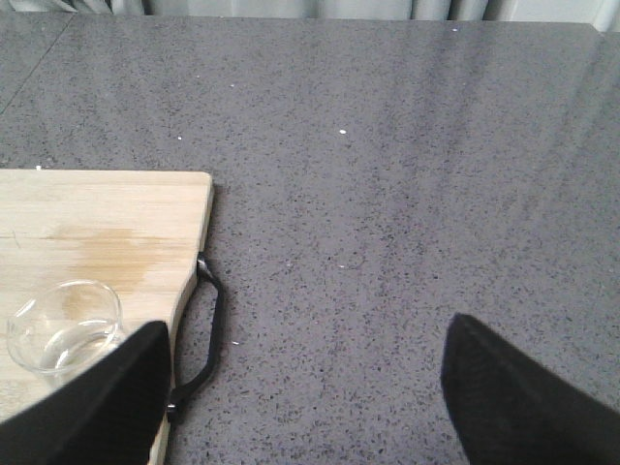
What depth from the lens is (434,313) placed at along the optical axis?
1.039ft

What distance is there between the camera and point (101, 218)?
0.344m

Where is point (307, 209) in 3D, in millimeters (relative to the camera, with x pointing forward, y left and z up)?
(380, 5, 10)

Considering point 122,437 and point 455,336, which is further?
point 455,336

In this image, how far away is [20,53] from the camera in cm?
53.8

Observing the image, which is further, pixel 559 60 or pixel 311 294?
pixel 559 60

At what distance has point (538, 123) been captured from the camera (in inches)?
18.53

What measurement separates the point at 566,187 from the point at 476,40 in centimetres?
26.7

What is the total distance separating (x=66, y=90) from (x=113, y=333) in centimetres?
32.0

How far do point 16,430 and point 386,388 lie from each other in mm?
237

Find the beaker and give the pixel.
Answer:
(63, 325)

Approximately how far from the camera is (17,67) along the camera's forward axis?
1.700 ft

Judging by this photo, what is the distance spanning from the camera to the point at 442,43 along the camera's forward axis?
0.583 metres

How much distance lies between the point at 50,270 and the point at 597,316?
0.360 meters

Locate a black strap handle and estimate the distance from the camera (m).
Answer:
[217,328], 0.294 m

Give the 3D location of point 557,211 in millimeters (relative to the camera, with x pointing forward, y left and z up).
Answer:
(386, -197, 8)

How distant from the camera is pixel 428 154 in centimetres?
43.2

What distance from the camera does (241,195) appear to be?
39.0 centimetres
